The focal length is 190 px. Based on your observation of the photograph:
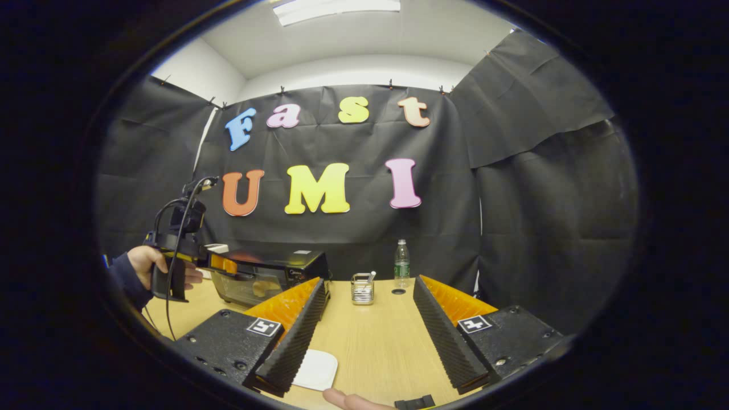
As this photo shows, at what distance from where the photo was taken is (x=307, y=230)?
91.6 centimetres

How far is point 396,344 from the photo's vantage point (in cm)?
30.3

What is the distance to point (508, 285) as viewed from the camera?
0.602m

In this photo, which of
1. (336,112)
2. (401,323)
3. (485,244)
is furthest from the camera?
(336,112)

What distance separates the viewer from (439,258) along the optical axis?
2.930 feet

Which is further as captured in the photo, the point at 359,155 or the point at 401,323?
the point at 359,155

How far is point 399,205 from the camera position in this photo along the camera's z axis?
0.942m

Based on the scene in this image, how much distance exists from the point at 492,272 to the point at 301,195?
44.56 inches

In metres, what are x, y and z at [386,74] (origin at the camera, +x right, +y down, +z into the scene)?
(0.163, -1.268, 1.116)

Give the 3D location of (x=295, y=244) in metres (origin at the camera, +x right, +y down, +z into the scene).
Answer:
(-0.375, 0.211, 0.901)

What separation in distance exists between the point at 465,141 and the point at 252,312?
1311 mm

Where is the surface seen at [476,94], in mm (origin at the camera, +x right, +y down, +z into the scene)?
(723, -850, 801)

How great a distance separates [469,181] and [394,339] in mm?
990

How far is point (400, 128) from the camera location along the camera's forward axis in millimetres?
1017

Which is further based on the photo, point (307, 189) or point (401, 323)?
point (307, 189)

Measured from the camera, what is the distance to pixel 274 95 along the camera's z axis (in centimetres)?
99.5

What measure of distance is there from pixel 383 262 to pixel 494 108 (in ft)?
3.856

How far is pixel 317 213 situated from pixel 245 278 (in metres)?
0.580

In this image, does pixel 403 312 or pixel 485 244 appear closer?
pixel 403 312

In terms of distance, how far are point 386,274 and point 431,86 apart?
1.593 metres

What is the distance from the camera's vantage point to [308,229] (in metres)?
0.917

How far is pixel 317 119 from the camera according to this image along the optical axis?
1009 mm

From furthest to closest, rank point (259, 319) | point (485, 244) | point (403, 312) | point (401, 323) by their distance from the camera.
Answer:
1. point (485, 244)
2. point (403, 312)
3. point (401, 323)
4. point (259, 319)
